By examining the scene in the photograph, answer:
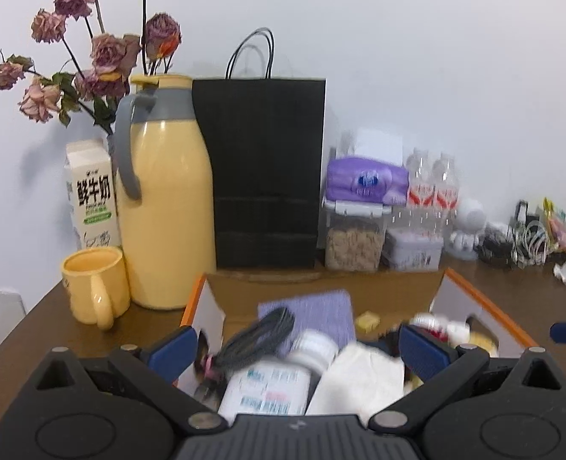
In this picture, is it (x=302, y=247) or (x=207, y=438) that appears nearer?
(x=207, y=438)

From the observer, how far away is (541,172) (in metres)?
0.64

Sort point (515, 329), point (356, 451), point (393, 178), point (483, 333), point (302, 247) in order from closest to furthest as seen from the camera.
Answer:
point (356, 451), point (515, 329), point (483, 333), point (393, 178), point (302, 247)

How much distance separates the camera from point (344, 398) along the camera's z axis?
0.689 feet

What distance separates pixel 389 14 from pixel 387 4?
2.7 cm

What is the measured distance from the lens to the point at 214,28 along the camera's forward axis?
52.9 cm

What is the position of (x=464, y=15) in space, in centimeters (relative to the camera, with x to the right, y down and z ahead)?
(40.6, -51.0, 52.1)

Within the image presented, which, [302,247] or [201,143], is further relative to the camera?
[302,247]

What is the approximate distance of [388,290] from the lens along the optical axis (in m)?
0.40

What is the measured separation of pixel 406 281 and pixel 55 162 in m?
0.75

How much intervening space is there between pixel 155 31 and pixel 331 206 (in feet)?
1.28

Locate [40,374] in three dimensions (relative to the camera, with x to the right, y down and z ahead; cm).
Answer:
(-7.1, 4.0, 6.4)

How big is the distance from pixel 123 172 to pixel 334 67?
1.470 feet

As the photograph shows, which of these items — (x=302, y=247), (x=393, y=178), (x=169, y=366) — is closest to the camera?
(x=169, y=366)

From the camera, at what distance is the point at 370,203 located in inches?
20.01

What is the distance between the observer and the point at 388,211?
0.51m

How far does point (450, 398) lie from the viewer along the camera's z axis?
0.206 feet

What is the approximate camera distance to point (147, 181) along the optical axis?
360 mm

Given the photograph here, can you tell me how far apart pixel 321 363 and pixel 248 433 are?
205 mm

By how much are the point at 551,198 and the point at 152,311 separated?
3.284ft

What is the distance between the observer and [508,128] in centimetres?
60.9

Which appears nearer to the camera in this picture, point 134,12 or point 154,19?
point 154,19

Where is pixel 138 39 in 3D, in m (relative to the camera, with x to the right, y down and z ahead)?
(-0.212, -0.279, 0.367)
